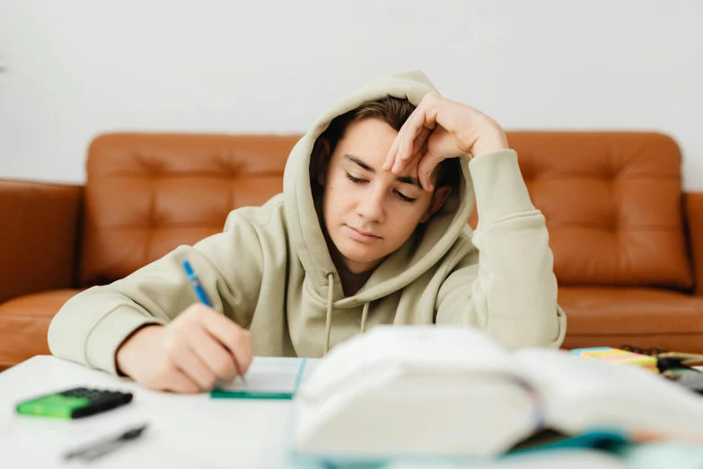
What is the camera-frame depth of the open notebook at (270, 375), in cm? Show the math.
Edge pixels: (210, 394), (318, 360)
Actual size parallel to the image plane ≈ 12.0 cm
Size in pixels = √((318 − 210)² + (394 − 360)²) = 113 px
Focal length ≈ 580 px
Depth = focal length × actual size / size in pixels = 580 × 12.0 / 113 = 61.6 cm
